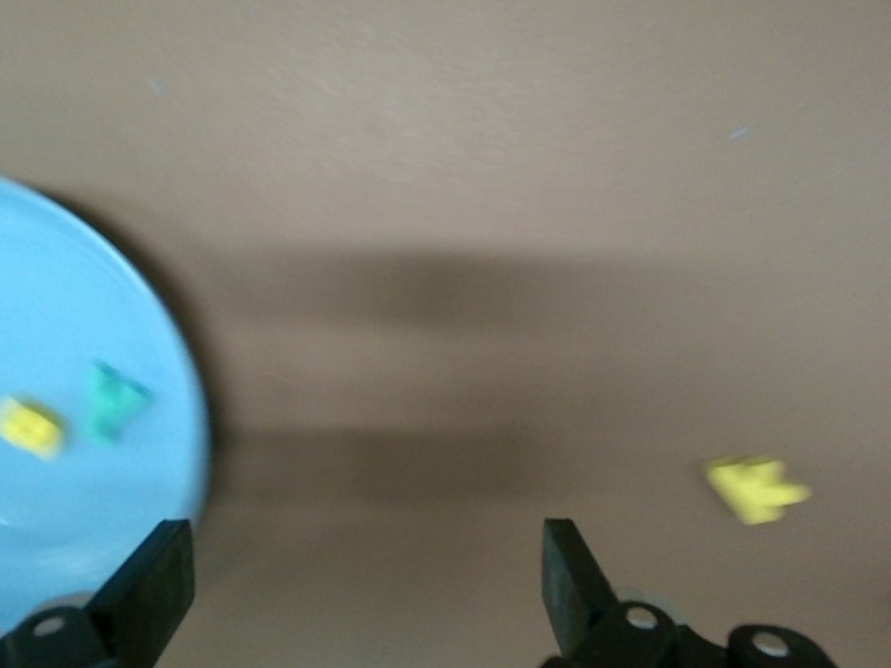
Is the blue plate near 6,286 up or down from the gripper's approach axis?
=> up
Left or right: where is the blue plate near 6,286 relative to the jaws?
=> left
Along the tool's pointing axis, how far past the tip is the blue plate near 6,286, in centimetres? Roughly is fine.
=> 9 cm
